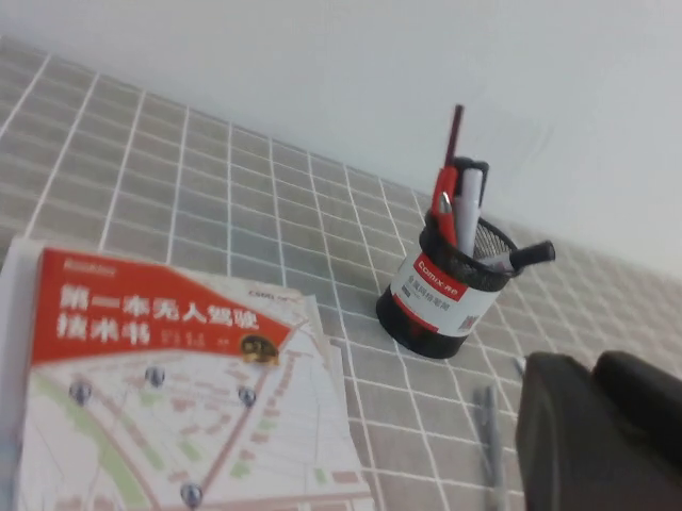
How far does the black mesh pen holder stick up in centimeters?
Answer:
10.1 cm
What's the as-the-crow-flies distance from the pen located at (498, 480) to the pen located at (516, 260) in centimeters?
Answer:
16.3 cm
